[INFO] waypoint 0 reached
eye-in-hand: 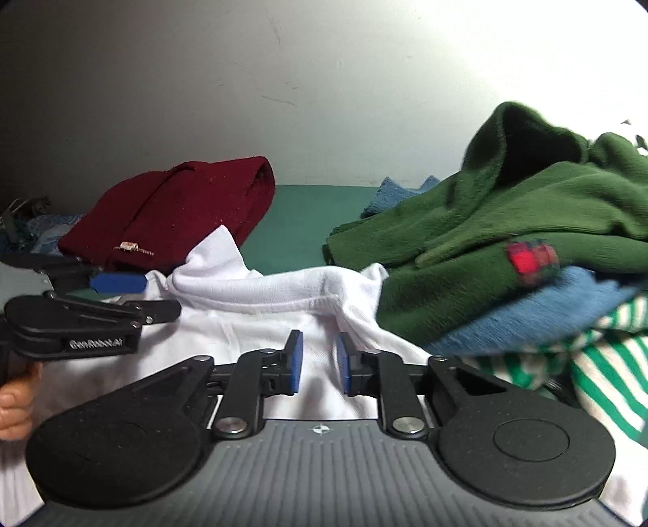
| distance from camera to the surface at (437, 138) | 42cm |
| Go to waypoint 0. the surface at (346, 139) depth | 43cm |
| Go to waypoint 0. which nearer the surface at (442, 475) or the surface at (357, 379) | The surface at (442, 475) |
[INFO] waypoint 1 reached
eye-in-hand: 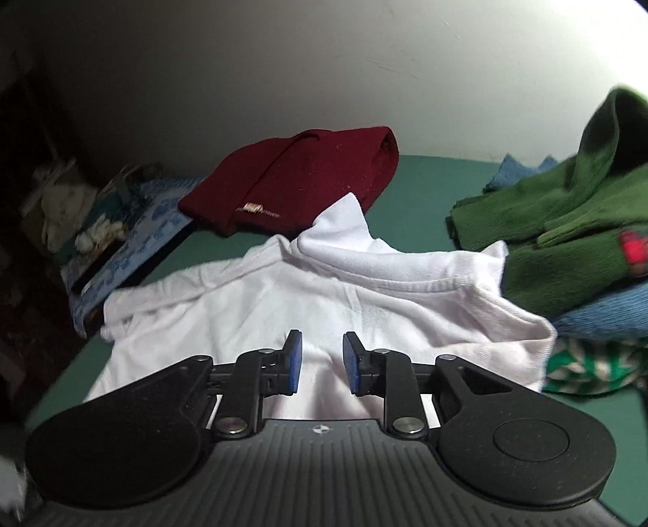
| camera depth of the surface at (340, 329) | 24cm |
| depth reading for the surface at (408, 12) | 28cm |
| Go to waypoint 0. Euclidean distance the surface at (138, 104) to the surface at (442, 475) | 57cm |
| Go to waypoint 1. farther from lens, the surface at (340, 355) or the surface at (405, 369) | The surface at (340, 355) |
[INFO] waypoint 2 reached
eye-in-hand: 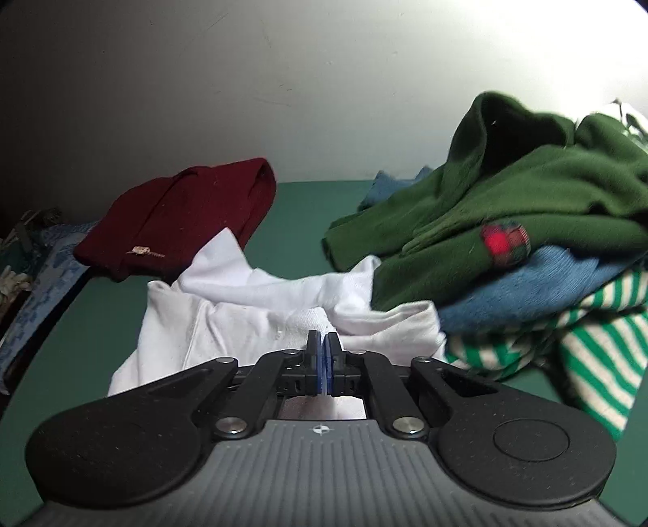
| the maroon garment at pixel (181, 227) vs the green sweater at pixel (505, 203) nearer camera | The green sweater |
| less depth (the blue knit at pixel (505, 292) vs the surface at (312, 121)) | The blue knit at pixel (505, 292) |
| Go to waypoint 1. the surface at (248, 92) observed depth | 52cm |
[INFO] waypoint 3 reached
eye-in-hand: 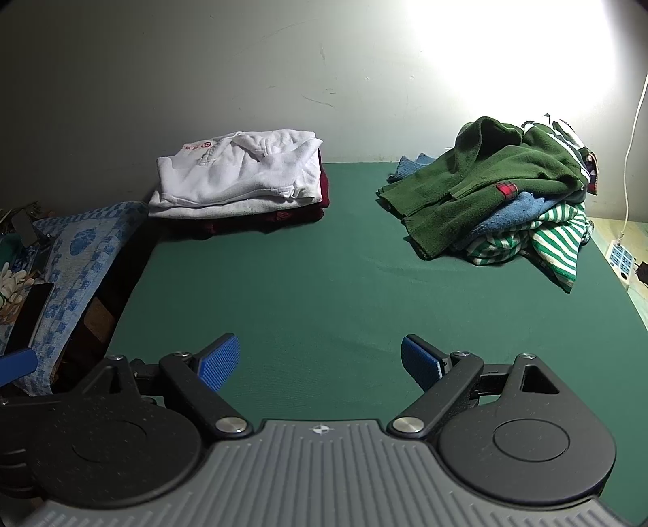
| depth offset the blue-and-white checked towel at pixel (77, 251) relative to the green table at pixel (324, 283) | 9cm |
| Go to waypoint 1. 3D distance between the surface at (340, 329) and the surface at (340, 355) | 3cm |
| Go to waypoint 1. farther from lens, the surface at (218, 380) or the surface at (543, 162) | The surface at (543, 162) |
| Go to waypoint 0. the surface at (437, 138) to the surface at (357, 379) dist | 44cm |
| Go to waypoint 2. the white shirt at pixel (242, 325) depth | 22cm |
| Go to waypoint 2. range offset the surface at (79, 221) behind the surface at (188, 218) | 39cm |
